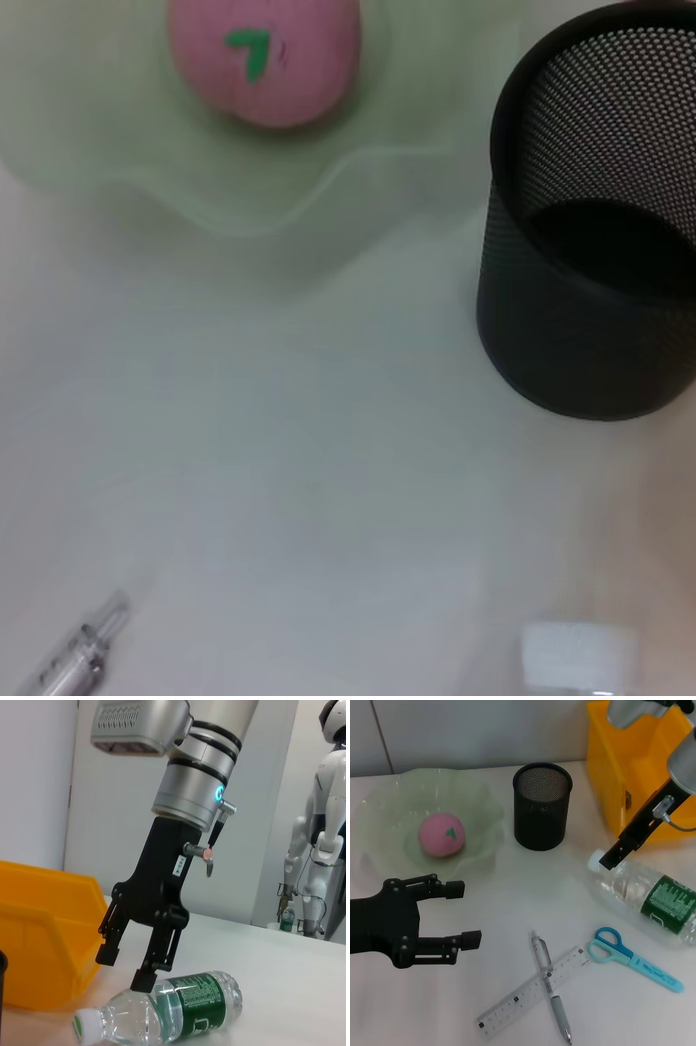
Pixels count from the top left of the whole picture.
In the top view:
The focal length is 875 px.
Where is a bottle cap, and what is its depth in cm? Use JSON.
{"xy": [574, 656], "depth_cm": 26.4}
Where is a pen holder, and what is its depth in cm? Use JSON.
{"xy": [652, 216], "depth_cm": 29.8}
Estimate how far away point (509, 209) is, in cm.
20.4
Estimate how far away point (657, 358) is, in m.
0.230
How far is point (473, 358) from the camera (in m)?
0.300
